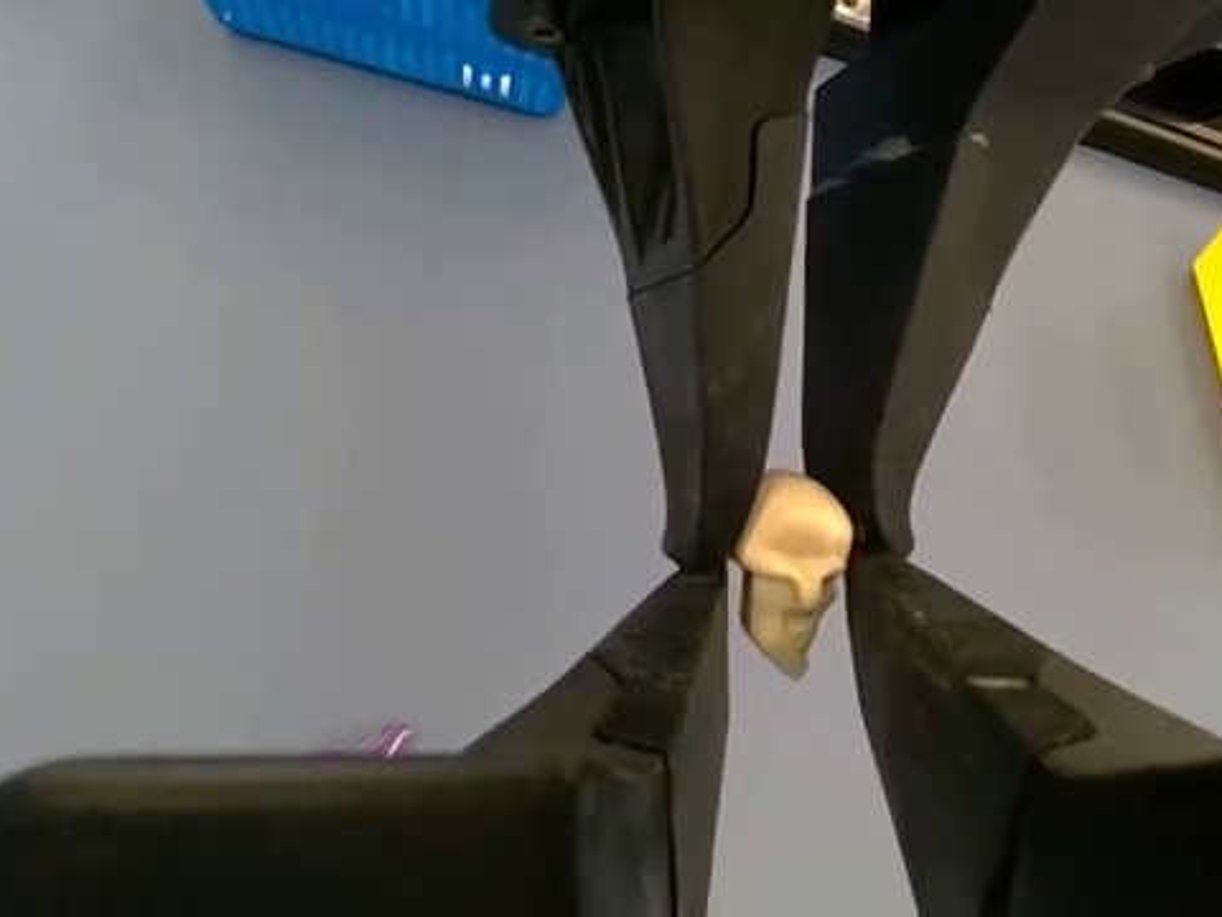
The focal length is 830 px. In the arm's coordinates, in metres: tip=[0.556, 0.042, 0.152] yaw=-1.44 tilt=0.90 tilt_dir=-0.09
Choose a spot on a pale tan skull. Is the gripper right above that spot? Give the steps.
Pale tan skull: pixel (790, 566)
Spot straight below the gripper: (788, 598)
Offset right in the image ≈ -0.004 m
Offset up in the image ≈ 0.001 m
Image right, in the arm's axes = (cos(yaw), sin(yaw)) = (cos(-1.44), sin(-1.44)) = (0.130, -0.991)
Image up, in the arm's axes = (-sin(yaw), cos(yaw)) = (0.991, 0.130)
Move = offset right × image right + offset up × image up = -0.004 × (0.130, -0.991) + 0.001 × (0.991, 0.130) = (0.000, 0.004) m
Target = tip + move = (0.556, 0.042) + (0.000, 0.004) = (0.556, 0.046) m
Distance to move = √(0.000² + 0.004²) = 0.004 m
Lined up (within 0.02 m)? 0.004 < 0.02, so yes
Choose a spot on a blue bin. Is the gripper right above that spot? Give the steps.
Blue bin: pixel (406, 49)
Spot straight below the gripper: (788, 598)
Offset right in the image ≈ -0.095 m
Offset up in the image ≈ 0.239 m
Image right, in the arm's axes = (cos(yaw), sin(yaw)) = (cos(-1.44), sin(-1.44)) = (0.130, -0.991)
Image up, in the arm's axes = (-sin(yaw), cos(yaw)) = (0.991, 0.130)
Move = offset right × image right + offset up × image up = -0.095 × (0.130, -0.991) + 0.239 × (0.991, 0.130) = (0.224, 0.125) m
Target = tip + move = (0.556, 0.042) + (0.224, 0.125) = (0.780, 0.167) m
Distance to move = √(0.224² + 0.125²) = 0.257 m
Lined up (within 0.02 m)? 0.257 ≥ 0.02, so no
